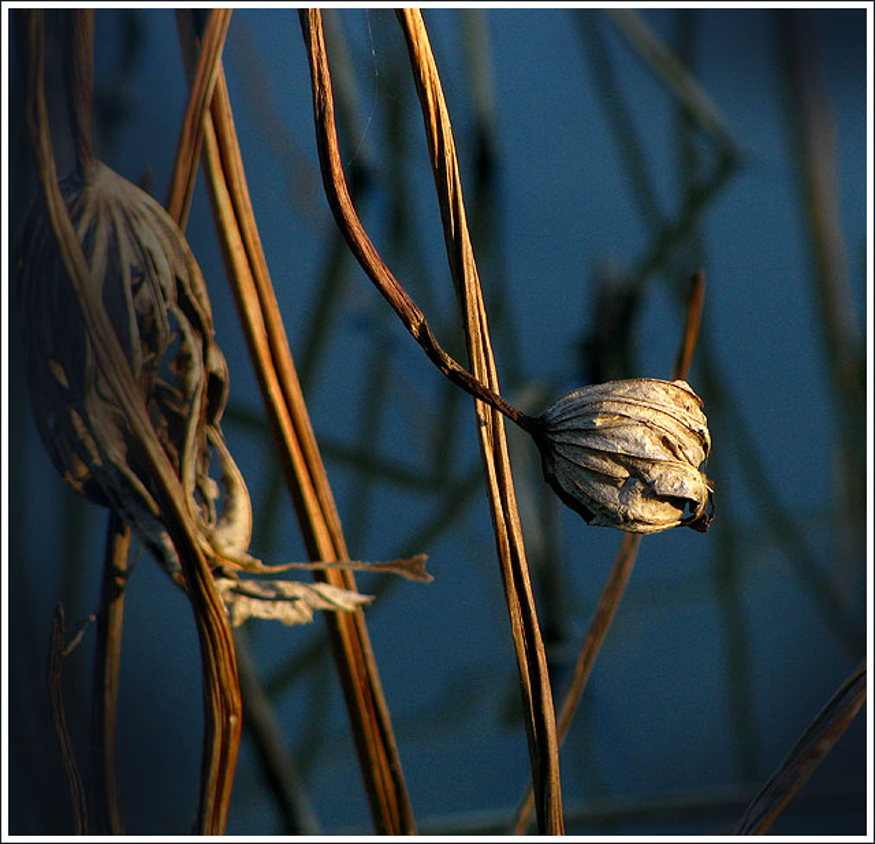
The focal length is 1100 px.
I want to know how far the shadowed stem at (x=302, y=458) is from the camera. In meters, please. about 0.420 m
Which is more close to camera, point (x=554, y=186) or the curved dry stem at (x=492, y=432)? the curved dry stem at (x=492, y=432)
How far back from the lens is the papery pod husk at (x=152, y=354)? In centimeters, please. about 41.2 cm
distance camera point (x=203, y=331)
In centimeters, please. about 40.9 cm
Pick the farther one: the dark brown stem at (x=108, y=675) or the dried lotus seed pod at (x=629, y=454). the dark brown stem
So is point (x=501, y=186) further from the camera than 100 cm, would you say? no
